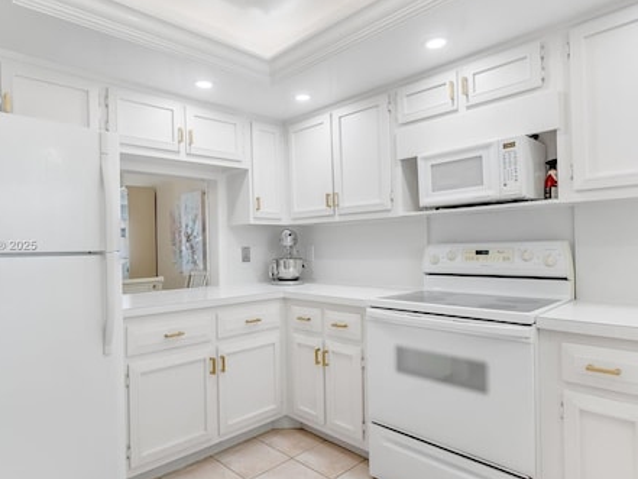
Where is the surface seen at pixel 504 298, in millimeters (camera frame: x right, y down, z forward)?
(911, 294, 2040)

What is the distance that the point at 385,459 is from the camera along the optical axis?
203cm

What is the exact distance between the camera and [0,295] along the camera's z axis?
1.41 m

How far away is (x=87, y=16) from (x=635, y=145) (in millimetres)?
2304

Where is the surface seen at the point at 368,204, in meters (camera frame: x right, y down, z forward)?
(0.31, -0.21, 2.58)

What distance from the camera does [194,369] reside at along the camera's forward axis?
7.35 ft

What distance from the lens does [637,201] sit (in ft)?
5.97

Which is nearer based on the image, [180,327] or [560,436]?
[560,436]

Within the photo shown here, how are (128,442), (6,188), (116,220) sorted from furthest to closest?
(128,442) → (116,220) → (6,188)

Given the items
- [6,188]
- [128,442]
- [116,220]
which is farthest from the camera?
[128,442]

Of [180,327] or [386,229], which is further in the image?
[386,229]

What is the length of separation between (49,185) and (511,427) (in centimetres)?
199

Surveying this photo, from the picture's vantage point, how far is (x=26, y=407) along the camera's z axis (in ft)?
4.76

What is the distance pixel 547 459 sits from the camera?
1.58 meters

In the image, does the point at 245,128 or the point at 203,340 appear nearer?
the point at 203,340

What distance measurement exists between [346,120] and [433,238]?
0.95 metres

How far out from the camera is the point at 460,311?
178 centimetres

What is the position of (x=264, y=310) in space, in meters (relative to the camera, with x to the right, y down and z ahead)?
(-0.35, 0.45, 2.59)

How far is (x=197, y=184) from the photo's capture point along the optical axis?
3.05 m

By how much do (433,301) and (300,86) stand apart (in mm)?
1475

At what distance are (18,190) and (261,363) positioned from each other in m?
1.62

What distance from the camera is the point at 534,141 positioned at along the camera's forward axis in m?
1.97

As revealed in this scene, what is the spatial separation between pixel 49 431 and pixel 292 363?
1.41 m
